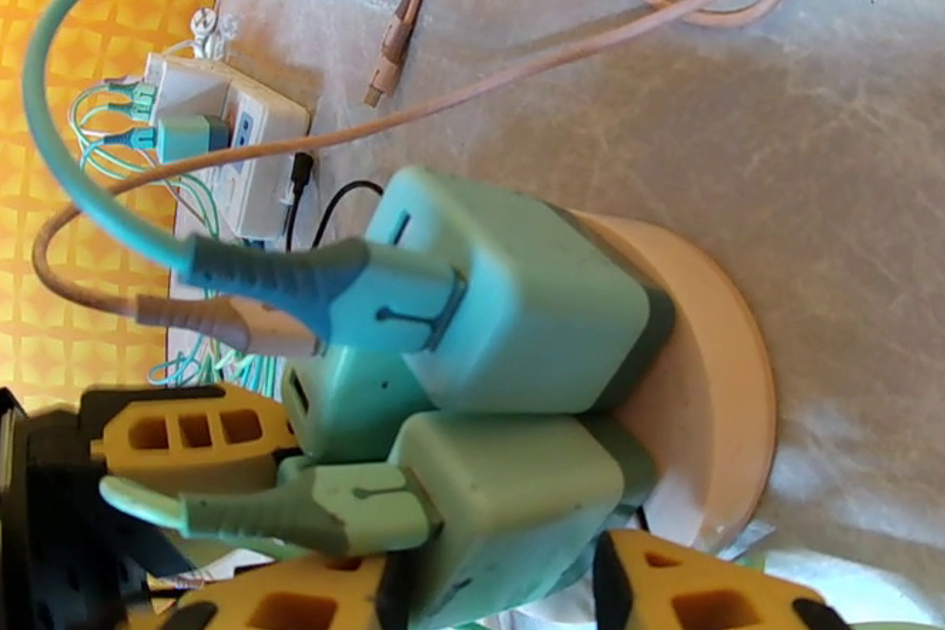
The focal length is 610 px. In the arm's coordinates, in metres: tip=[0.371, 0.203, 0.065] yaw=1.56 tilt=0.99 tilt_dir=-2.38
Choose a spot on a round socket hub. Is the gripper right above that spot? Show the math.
Round socket hub: at (711, 368)
Going straight down, the gripper lands at: (515, 534)
Offset right in the picture ≈ 0.019 m
Offset up in the picture ≈ 0.026 m
Picture right, in the arm's axes = (cos(yaw), sin(yaw)) = (cos(1.56), sin(1.56)) = (0.011, 1.000)
Picture up, in the arm's axes = (-sin(yaw), cos(yaw)) = (-1.000, 0.011)
Move = offset right × picture right + offset up × picture up = 0.019 × (0.011, 1.000) + 0.026 × (-1.000, 0.011) = (-0.026, 0.019) m
Target = tip + move = (0.371, 0.203) + (-0.026, 0.019) = (0.345, 0.222) m
Length of the move = √((-0.026)² + 0.019²) = 0.032 m
Lined up (within 0.02 m)? 0.032 ≥ 0.02, so no
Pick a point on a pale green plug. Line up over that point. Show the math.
Pale green plug: at (513, 503)
Going straight down, the gripper lands at: (515, 534)
Offset right in the picture ≈ 0.009 m
Offset up in the picture ≈ 0.009 m
Picture right, in the arm's axes = (cos(yaw), sin(yaw)) = (cos(1.56), sin(1.56)) = (0.011, 1.000)
Picture up, in the arm's axes = (-sin(yaw), cos(yaw)) = (-1.000, 0.011)
Move = offset right × picture right + offset up × picture up = 0.009 × (0.011, 1.000) + 0.009 × (-1.000, 0.011) = (-0.009, 0.009) m
Target = tip + move = (0.371, 0.203) + (-0.009, 0.009) = (0.362, 0.212) m
Length of the move = √((-0.009)² + 0.009²) = 0.013 m
Lined up before the move (within 0.02 m)? 0.013 < 0.02, so yes
